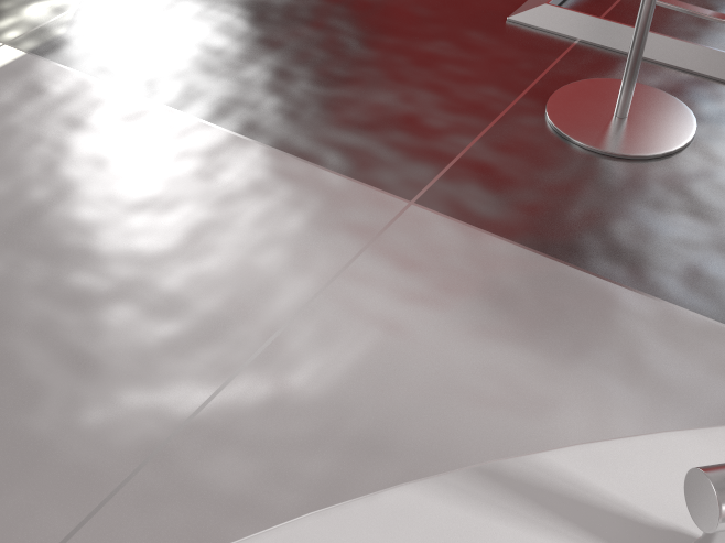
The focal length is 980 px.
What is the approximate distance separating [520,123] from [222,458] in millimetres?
1428

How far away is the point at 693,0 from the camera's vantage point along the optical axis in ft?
11.4

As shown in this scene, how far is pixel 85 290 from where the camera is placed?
2.20m

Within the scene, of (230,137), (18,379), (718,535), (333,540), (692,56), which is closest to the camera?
(718,535)

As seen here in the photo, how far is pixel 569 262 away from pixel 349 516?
5.61 feet

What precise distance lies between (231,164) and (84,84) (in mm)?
632

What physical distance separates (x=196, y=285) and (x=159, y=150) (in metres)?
0.58

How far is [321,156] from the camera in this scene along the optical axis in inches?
104

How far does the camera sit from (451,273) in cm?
230

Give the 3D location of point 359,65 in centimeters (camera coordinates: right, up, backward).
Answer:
(-1, 64, -304)

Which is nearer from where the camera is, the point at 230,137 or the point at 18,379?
the point at 18,379

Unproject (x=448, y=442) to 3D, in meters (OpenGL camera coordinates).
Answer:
(0.17, -0.33, -1.91)

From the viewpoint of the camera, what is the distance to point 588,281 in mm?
2296

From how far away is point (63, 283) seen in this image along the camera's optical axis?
2.22 metres

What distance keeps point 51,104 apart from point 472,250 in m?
1.33

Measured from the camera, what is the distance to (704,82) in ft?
9.95

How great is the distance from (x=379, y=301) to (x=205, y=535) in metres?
0.71

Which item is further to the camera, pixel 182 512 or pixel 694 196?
pixel 694 196

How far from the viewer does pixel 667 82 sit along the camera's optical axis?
3022 mm

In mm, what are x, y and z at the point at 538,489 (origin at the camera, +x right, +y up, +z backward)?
(132, -165, -748)

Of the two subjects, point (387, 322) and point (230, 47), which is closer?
point (387, 322)

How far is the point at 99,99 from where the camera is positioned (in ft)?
9.30

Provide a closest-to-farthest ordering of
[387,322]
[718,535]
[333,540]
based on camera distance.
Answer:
1. [718,535]
2. [333,540]
3. [387,322]
